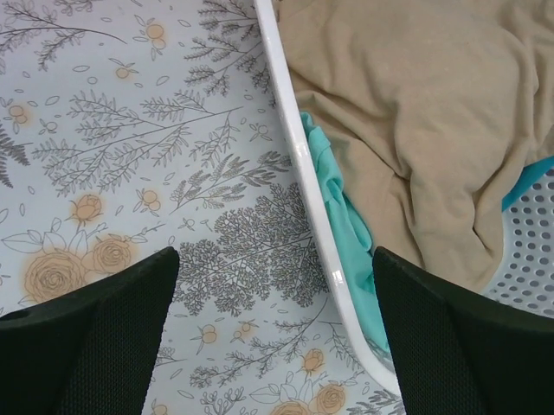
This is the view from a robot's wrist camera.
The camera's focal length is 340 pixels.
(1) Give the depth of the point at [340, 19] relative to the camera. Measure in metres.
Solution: About 0.249 m from the camera.
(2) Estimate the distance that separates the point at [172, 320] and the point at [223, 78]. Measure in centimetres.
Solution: Just about 19.8 cm.
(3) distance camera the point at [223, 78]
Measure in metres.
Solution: About 0.277 m from the camera.
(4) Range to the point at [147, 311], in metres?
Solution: The depth is 0.114 m.
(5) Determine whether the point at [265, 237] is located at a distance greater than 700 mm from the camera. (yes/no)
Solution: No
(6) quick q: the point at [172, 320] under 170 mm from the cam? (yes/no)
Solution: No
